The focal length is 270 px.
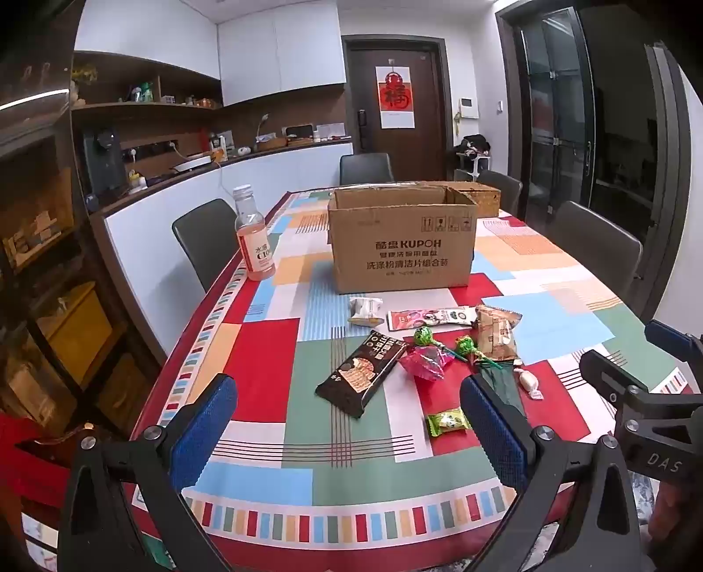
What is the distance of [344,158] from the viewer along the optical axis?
1.796 metres

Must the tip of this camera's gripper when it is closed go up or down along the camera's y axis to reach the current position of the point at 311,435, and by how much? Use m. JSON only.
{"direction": "down", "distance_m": 0.105}

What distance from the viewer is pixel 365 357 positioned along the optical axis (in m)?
0.320

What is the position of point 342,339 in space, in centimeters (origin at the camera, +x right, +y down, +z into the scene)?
(-0.9, 5.6, 37.1)

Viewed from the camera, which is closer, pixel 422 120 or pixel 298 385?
pixel 298 385

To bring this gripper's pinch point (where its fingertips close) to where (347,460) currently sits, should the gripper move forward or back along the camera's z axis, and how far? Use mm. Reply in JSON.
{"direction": "forward", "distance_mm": 96}

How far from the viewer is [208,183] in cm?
134.7

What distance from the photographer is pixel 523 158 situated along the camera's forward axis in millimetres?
1582

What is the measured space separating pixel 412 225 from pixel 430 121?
99.65 inches

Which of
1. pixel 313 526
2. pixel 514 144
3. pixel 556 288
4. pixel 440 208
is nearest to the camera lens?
pixel 313 526

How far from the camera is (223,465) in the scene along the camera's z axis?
0.220m

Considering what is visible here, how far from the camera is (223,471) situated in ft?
0.701

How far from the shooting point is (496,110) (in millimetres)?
1615

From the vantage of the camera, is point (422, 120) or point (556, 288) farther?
point (422, 120)

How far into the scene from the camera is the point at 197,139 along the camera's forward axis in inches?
70.19

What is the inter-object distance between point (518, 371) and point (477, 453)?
123mm

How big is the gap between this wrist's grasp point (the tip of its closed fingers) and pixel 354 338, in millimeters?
242

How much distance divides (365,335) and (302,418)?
0.490 feet

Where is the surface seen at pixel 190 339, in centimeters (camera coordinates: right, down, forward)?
(-26.2, 6.7, 39.1)

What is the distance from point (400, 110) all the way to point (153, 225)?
92.46 inches

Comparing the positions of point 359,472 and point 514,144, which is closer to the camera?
point 359,472

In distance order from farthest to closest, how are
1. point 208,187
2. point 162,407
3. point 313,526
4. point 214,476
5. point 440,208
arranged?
point 208,187
point 440,208
point 162,407
point 214,476
point 313,526

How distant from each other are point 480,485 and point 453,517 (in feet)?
0.131

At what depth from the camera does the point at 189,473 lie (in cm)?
6.2

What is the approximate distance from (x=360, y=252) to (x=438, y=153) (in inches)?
100.87

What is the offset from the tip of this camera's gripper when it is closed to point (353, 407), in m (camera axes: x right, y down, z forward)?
(0.005, 0.079, 0.138)

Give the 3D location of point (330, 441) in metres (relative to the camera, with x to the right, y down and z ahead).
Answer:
(-0.018, 0.143, 0.245)
